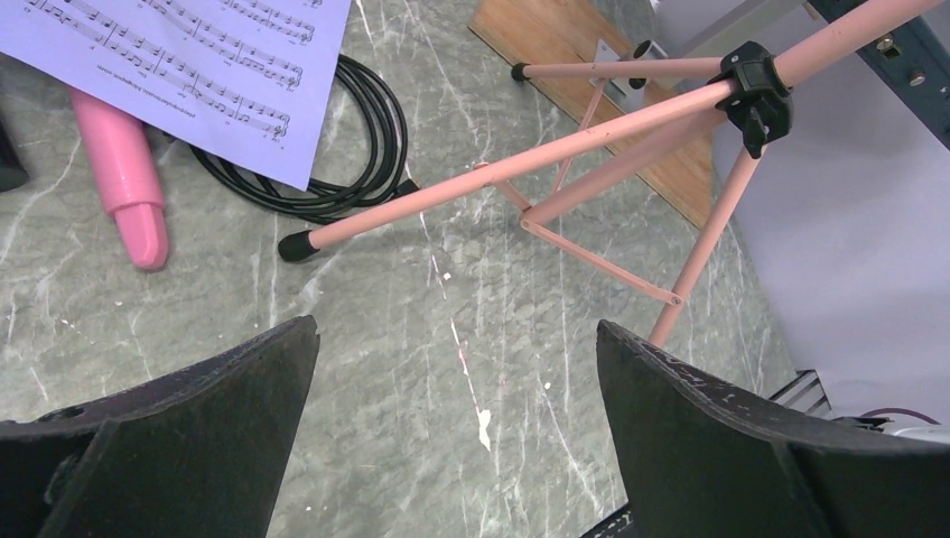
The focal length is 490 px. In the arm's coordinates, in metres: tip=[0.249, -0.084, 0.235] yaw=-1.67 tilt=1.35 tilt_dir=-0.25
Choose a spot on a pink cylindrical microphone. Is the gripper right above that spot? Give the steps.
Pink cylindrical microphone: at (113, 135)
Going straight down, the gripper lands at: (279, 409)
Error right in the image ≈ -0.130 m
Error up in the image ≈ 0.142 m
Image right, in the arm's axes = (cos(yaw), sin(yaw)) = (cos(-1.67), sin(-1.67)) = (-0.099, -0.995)
Image up, in the arm's axes = (-sin(yaw), cos(yaw)) = (0.995, -0.099)
Move = error right × image right + error up × image up = -0.130 × (-0.099, -0.995) + 0.142 × (0.995, -0.099) = (0.154, 0.115) m
New position = tip + move = (0.249, -0.084) + (0.154, 0.115) = (0.403, 0.031) m
Length of the move = √(0.154² + 0.115²) = 0.192 m
Lined up (within 0.02 m)? 0.192 ≥ 0.02, so no
